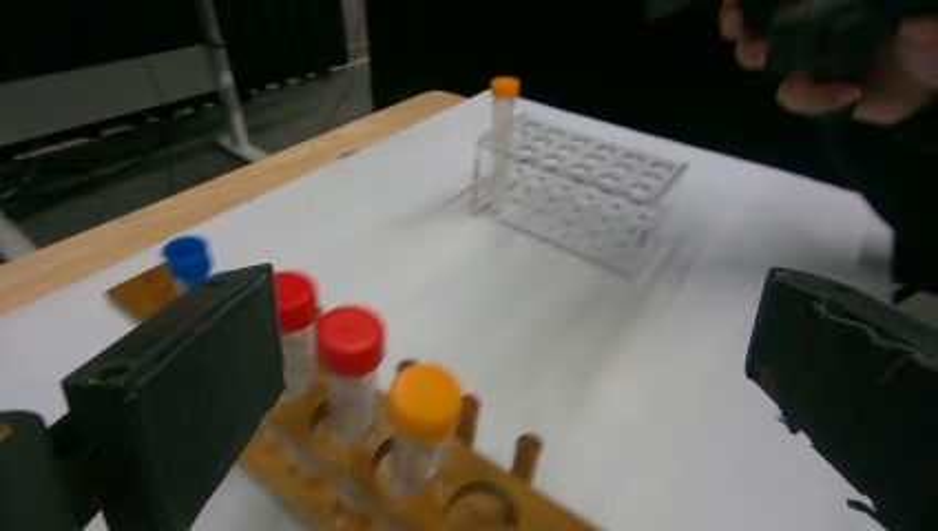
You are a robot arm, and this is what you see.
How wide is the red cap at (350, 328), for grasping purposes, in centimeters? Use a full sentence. The width of the red cap at (350, 328) is 1.9 centimeters.
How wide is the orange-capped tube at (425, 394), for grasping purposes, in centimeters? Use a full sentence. The width of the orange-capped tube at (425, 394) is 1.7 centimeters.
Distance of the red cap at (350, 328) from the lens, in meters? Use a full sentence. Looking through the camera, the red cap at (350, 328) is about 0.145 meters away.
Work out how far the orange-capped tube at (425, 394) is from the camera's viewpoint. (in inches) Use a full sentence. The camera sees the orange-capped tube at (425, 394) at a depth of 5.3 inches.
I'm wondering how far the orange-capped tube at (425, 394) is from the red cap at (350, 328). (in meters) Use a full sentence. The orange-capped tube at (425, 394) lies at a distance from the red cap at (350, 328) of about 0.031 meters.
